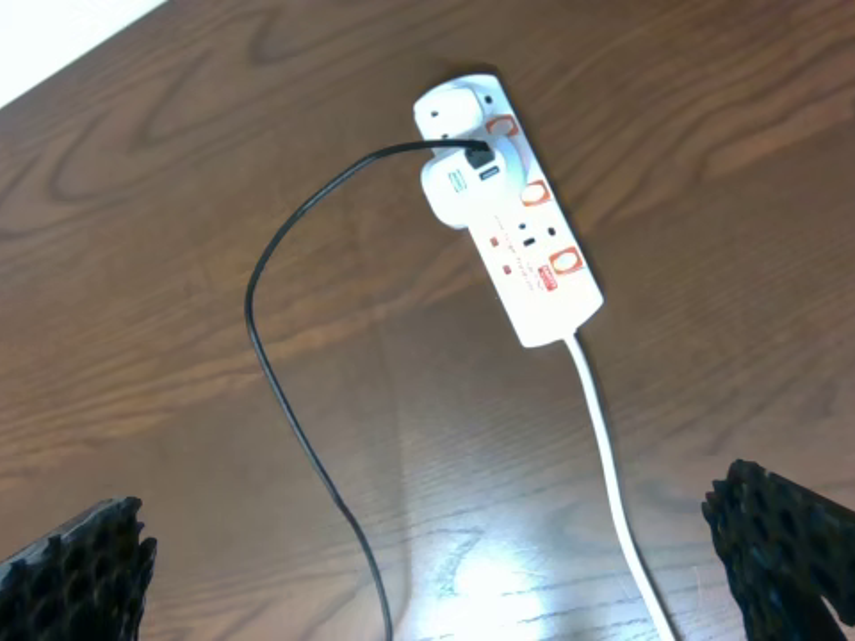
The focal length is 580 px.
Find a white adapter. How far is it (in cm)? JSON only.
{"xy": [488, 189], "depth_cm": 38.8}
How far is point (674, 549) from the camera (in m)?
0.408
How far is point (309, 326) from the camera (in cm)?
48.1
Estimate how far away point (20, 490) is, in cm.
55.4
